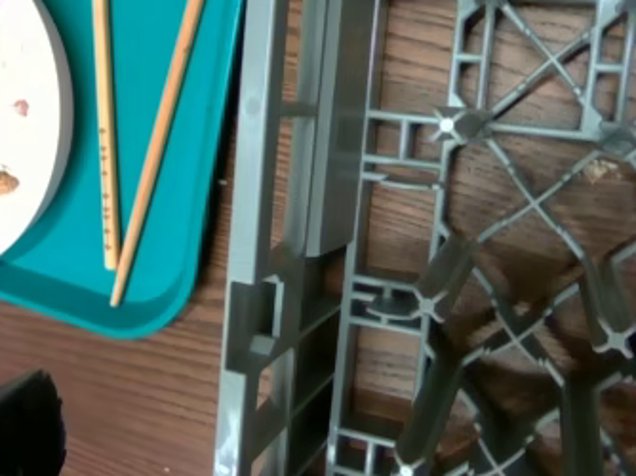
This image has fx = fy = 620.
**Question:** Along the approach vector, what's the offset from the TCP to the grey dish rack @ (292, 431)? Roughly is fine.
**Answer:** 4 inches.

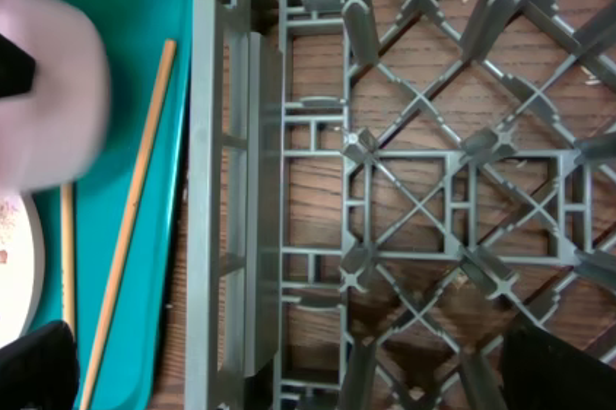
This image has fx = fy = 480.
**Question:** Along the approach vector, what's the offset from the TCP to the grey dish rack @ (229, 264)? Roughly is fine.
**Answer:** 4 inches.

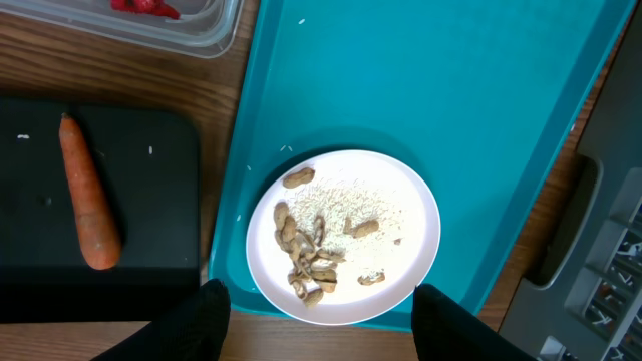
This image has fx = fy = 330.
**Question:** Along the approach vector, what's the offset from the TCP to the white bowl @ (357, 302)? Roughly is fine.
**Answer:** 7 inches.

